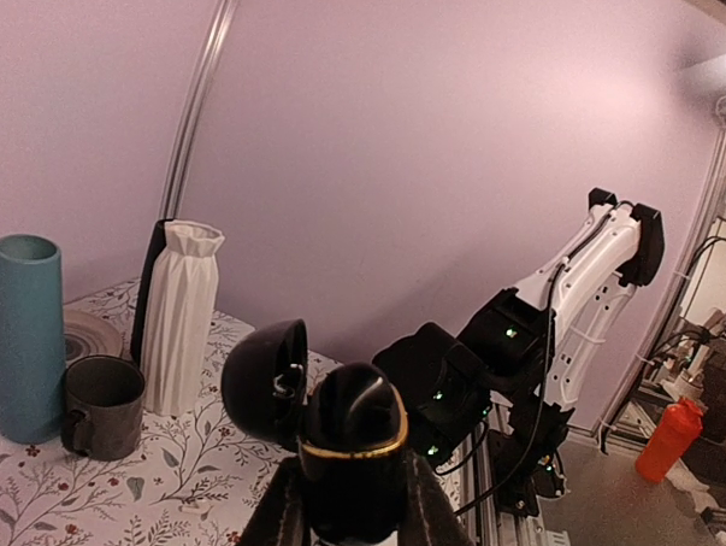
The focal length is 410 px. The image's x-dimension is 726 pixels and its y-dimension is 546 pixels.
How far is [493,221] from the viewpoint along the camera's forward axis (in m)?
0.70

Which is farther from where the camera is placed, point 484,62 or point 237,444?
point 484,62

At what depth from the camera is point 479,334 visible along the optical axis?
365mm

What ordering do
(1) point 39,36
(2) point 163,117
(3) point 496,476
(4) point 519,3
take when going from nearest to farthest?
(1) point 39,36 → (3) point 496,476 → (4) point 519,3 → (2) point 163,117

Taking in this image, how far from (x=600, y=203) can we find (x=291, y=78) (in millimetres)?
582

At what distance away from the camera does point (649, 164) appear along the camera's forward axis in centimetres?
61.8

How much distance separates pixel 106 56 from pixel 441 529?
0.70 meters

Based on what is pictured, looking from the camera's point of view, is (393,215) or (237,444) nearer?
(237,444)

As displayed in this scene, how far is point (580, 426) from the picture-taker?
747mm

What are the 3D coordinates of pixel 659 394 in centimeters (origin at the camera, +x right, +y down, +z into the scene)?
(93.4, 38.5, 102.6)

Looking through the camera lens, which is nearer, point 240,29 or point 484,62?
point 484,62

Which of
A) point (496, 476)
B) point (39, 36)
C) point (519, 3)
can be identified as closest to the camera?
point (39, 36)

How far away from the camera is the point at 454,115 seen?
67.6 cm

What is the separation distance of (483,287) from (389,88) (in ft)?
1.31

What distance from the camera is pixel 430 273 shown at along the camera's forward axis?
0.74 metres

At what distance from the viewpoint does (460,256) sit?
72.7cm

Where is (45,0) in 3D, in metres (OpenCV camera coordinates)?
(-0.408, -0.351, 0.335)

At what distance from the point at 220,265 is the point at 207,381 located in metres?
0.32

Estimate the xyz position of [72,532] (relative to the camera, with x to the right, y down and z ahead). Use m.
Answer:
(-0.263, 0.239, 0.257)

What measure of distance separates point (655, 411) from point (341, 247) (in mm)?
1041

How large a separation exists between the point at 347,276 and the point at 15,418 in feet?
1.96

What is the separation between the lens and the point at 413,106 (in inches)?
27.00

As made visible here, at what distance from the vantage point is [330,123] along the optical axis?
2.365 ft
